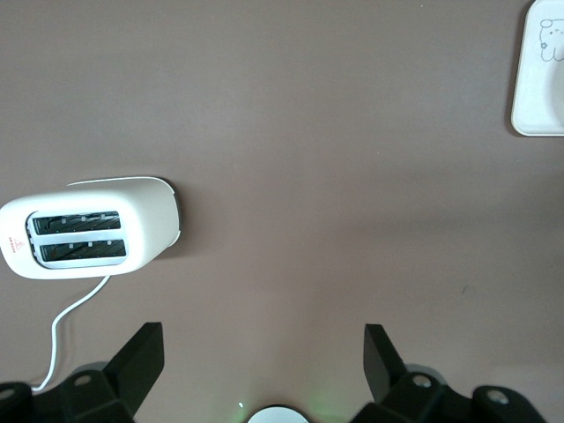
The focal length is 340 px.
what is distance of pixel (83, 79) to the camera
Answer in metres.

Maybe 0.598 metres.

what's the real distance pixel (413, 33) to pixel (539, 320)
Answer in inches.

They're about 23.5 inches apart.

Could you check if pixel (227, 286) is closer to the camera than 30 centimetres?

no

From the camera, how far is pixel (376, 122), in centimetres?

Somewhere near 60.0 centimetres.

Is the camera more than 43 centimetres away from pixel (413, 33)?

yes

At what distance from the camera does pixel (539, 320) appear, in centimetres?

67.2 centimetres from the camera.

